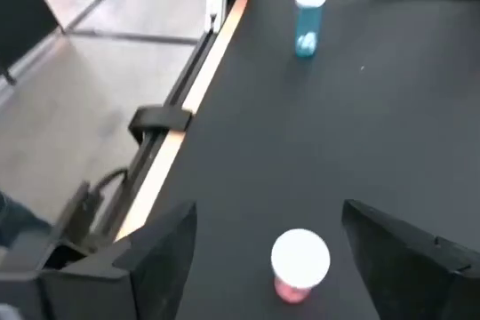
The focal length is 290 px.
<question>If you moved straight from the lens to each object at the same pace, which trip, to the pink bottle at 300,263 or the blue bottle at 308,28, would be slower?
[A] the pink bottle
[B] the blue bottle</question>
<answer>B</answer>
<question>Suppose the lens is sharp at the distance of the blue bottle at 308,28. Is the pink bottle at 300,263 blurry from being behind the focus or in front of the focus?
[A] behind the focus
[B] in front of the focus</question>
<answer>B</answer>
